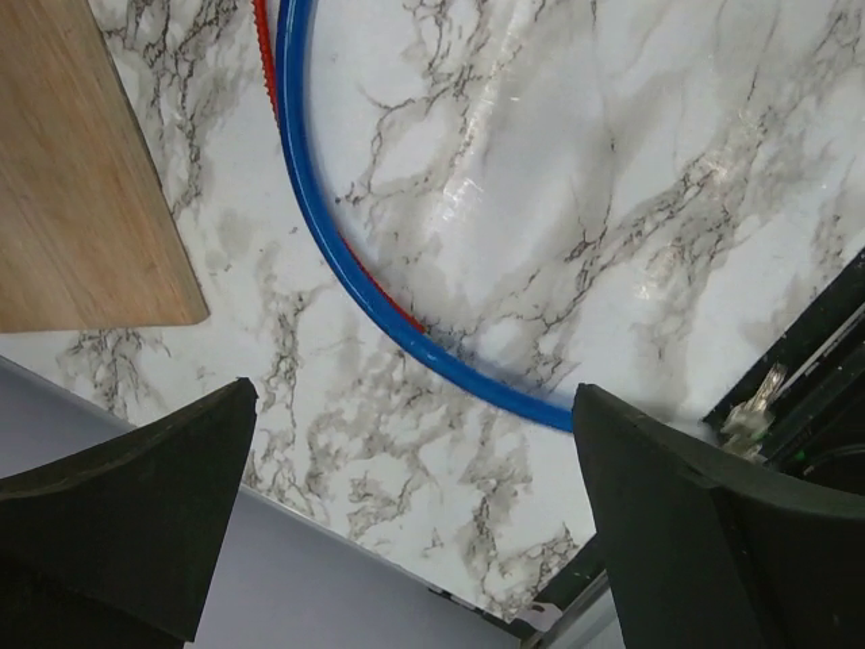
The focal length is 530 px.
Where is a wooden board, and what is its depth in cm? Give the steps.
Pixel: (91, 250)
Endpoints: (103, 42), (103, 326)
Span in pixels = 326 − 42 = 284 px
Physical span ≈ 17.0 cm
Depth = focal length × physical span / span in pixels = 530 × 17.0 / 284 = 31.7 cm
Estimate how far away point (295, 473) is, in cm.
38.1
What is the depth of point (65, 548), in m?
0.074
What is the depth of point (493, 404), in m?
0.296
